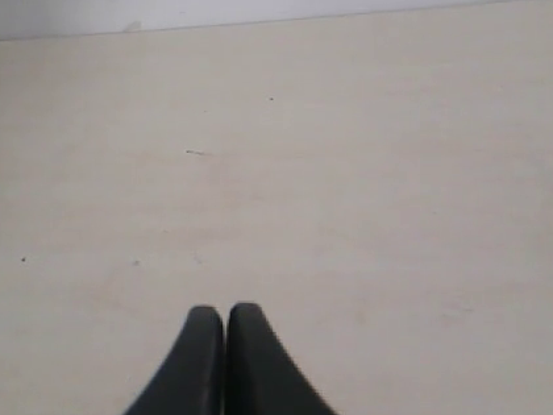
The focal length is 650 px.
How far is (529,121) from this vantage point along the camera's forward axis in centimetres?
47.3

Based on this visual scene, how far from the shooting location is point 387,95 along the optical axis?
52.2 cm

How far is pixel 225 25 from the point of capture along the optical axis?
669 millimetres

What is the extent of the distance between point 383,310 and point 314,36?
0.354 meters

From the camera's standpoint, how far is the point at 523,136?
1.510 ft

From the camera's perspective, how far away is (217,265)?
384 millimetres

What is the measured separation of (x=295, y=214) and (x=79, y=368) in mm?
161

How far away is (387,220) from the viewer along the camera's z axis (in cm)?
40.2

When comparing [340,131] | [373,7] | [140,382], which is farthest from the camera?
[373,7]

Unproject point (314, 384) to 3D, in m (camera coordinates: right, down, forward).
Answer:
(0.017, 0.084, 0.316)

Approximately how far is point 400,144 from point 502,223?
10.2 centimetres

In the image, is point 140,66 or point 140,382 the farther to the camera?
point 140,66

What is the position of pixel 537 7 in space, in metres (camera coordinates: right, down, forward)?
(0.244, -0.189, 0.626)

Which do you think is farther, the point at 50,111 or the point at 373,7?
the point at 373,7

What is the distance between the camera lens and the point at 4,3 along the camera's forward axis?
0.663 m

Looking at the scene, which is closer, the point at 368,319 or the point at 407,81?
the point at 368,319

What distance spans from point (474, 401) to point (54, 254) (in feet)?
0.843

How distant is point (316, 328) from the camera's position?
0.341 meters

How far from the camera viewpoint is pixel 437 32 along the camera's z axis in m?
0.605

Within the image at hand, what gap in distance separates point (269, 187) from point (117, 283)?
0.400 feet

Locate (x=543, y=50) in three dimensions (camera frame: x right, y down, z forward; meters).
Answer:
(0.221, -0.131, 0.556)

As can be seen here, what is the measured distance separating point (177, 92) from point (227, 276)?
24.0 cm

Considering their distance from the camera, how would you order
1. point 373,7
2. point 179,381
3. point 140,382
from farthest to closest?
point 373,7 > point 140,382 > point 179,381
